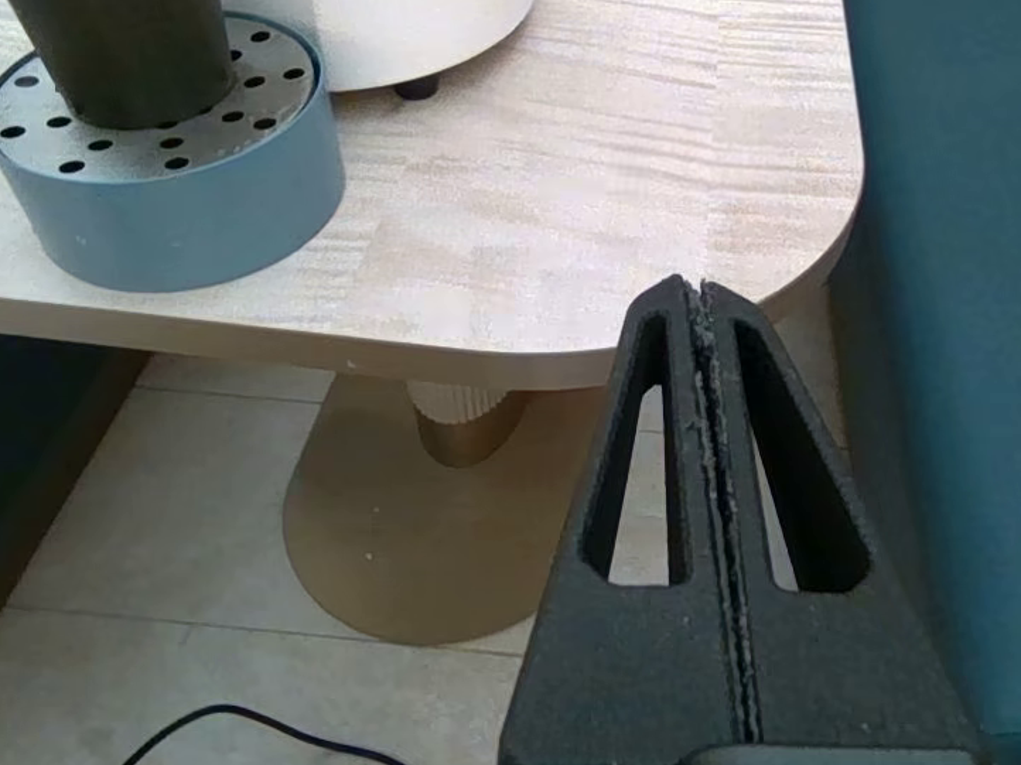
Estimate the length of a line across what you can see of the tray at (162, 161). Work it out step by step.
Real span ≈ 11.3 cm
Edge pixels: (13, 190), (336, 128)
Span in pixels = √((336 - 13)² + (190 - 128)²) = 329 px
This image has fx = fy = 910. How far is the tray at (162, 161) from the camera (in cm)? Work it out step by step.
Distance from the camera = focal length × real span / span in pixels = 910 × 11.3 / 329 = 31.3 cm
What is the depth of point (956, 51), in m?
1.08
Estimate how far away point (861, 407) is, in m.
0.88
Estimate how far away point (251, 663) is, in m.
0.97
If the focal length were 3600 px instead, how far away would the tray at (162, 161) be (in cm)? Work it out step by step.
Distance from the camera = focal length × real span / span in pixels = 3600 × 11.3 / 329 = 123.6 cm
